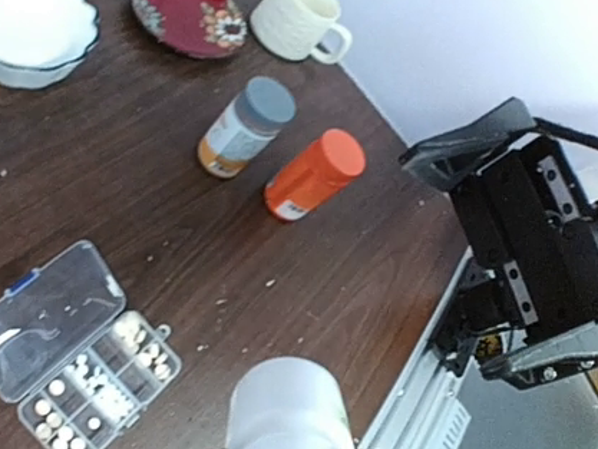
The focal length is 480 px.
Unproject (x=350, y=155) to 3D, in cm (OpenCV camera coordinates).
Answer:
(5.0, -6.6, 45.8)

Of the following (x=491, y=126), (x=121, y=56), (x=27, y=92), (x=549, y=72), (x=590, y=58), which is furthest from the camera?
(x=549, y=72)

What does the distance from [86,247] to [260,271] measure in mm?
182

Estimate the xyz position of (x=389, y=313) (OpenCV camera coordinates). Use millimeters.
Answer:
(107, 105, 559)

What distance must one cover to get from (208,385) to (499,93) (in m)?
0.57

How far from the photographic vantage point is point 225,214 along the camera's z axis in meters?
0.48

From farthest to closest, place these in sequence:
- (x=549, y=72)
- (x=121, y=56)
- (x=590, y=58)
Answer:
1. (x=549, y=72)
2. (x=590, y=58)
3. (x=121, y=56)

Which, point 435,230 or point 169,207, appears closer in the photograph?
point 169,207

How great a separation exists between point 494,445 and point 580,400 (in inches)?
12.65

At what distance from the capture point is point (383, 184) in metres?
0.65

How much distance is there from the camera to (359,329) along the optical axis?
1.710 ft

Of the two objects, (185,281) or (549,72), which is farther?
(549,72)

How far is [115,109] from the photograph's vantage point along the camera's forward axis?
453 millimetres

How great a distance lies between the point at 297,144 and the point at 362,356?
263 millimetres

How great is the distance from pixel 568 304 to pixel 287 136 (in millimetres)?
421

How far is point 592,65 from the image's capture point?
56.8cm

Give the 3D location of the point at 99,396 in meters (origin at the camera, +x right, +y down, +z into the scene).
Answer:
(-0.152, 0.132, 0.333)

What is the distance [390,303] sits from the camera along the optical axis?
1.856ft

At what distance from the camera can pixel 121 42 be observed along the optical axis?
491mm

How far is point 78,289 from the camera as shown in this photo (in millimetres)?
348

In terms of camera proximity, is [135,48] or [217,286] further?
[135,48]

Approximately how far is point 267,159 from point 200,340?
228mm

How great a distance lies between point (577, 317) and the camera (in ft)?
0.69
